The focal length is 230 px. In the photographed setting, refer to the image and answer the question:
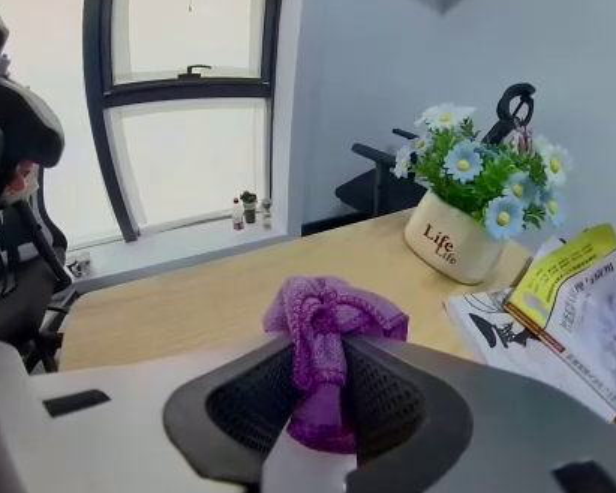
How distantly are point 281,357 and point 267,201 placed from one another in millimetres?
1442

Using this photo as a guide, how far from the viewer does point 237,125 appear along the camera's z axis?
1.19 m

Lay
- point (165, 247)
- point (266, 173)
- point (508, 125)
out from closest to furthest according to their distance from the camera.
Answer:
point (508, 125), point (165, 247), point (266, 173)

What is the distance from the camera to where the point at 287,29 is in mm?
818

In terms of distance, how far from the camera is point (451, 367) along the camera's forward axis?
0.07 metres

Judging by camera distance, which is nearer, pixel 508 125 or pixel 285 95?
pixel 508 125

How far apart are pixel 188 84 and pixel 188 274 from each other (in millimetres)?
1186

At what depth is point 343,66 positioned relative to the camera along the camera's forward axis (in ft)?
3.13

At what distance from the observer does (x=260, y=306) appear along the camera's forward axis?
0.20m

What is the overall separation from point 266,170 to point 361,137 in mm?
639

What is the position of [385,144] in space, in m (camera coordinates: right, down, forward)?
(0.509, -0.666, 1.343)

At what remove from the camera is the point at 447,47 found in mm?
987

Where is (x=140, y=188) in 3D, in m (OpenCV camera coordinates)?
(-0.975, -0.318, 1.127)

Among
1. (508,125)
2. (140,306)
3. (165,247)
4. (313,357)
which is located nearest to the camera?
(313,357)

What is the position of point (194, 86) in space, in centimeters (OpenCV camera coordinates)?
(-59.6, -80.3, 93.3)

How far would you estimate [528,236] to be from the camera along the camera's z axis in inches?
37.14

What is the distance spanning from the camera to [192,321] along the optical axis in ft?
0.60

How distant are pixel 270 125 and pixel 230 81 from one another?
0.34m

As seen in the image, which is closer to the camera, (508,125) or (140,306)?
(140,306)

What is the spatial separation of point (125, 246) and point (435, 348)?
1581 mm

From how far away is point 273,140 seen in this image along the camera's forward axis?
1.26 metres

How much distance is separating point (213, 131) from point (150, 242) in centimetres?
75.9

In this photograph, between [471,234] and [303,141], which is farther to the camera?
[303,141]
